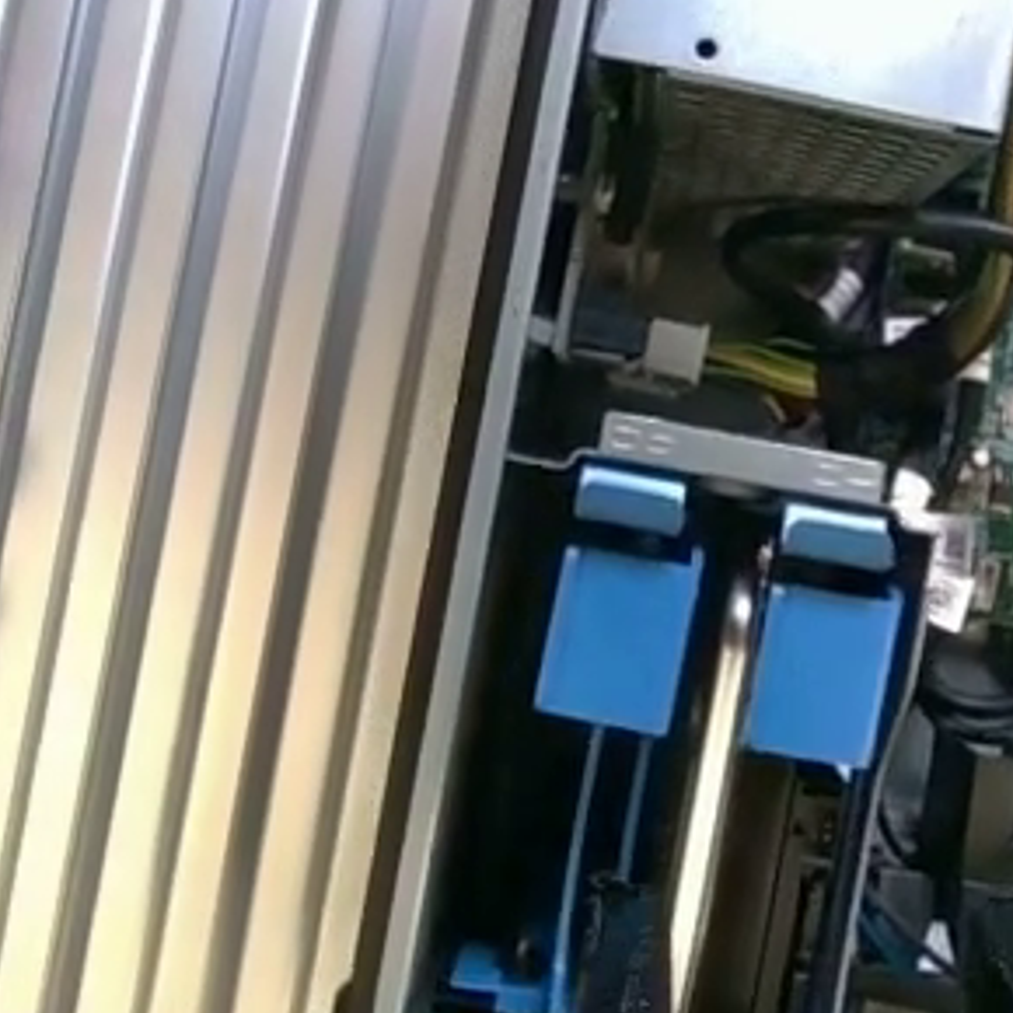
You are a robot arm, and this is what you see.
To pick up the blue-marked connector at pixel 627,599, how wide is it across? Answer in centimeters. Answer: 2.1
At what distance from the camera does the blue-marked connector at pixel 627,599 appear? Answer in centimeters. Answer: 21.2
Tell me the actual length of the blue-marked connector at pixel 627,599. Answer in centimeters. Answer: 3.9
